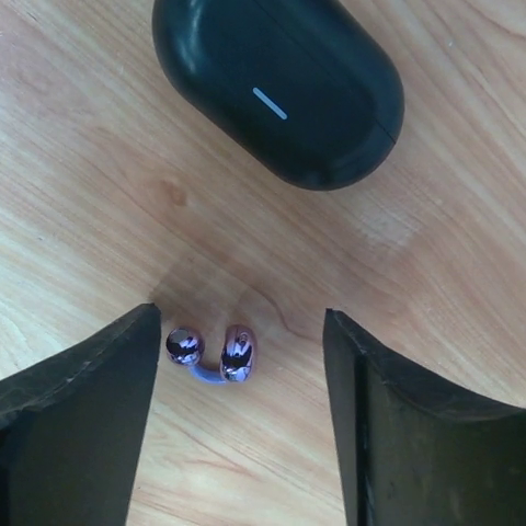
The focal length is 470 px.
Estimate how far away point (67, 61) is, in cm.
11.9
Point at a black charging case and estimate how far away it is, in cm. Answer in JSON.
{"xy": [281, 68], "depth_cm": 10.2}
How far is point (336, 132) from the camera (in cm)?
11.0
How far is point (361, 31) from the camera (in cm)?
10.8
